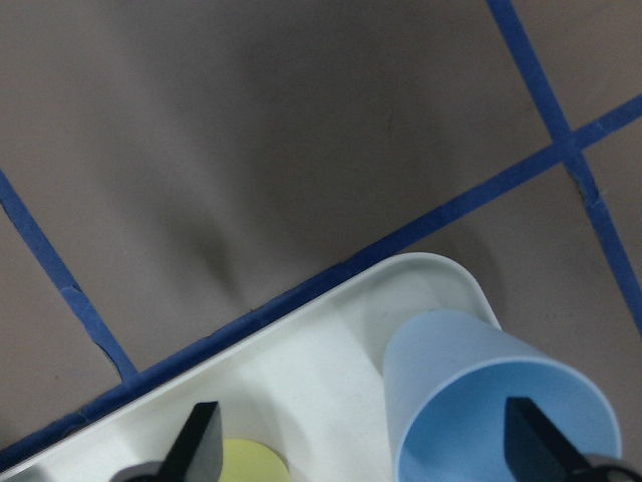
Where in the image can you see the white tray?
[331, 342]
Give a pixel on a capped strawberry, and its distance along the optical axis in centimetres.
This photo doesn't show any capped strawberry.
